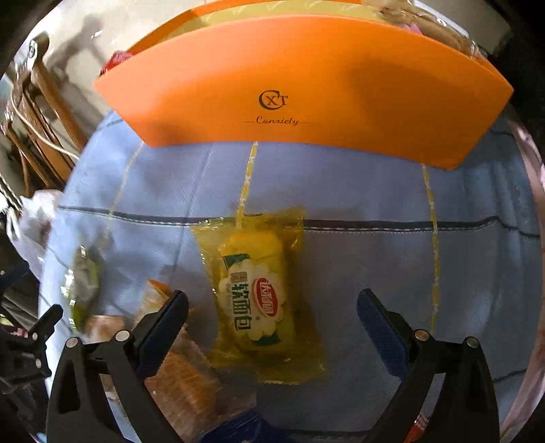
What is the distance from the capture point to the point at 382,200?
0.453ft

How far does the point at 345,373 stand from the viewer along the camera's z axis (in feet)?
0.34

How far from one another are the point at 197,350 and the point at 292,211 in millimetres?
119

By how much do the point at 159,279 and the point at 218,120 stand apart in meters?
0.14

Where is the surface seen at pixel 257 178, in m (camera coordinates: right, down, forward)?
(-0.013, -0.041, 0.161)

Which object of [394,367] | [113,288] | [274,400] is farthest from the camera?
[113,288]

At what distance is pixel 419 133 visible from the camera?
11.1 cm

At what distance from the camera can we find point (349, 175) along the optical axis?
5.87 inches

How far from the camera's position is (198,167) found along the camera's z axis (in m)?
0.17

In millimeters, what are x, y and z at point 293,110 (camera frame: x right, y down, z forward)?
(13, -84, 129)

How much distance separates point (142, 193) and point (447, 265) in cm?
26.9

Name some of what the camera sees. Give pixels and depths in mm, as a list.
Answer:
- yellow soft-bread packet (255, 293): 115 mm

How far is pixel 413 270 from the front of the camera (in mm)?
117

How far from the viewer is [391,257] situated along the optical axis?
123 millimetres

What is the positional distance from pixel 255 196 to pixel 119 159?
0.20 metres

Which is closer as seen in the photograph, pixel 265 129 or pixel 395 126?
pixel 395 126

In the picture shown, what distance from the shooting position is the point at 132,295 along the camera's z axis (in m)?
0.14

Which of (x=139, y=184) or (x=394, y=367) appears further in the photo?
(x=139, y=184)
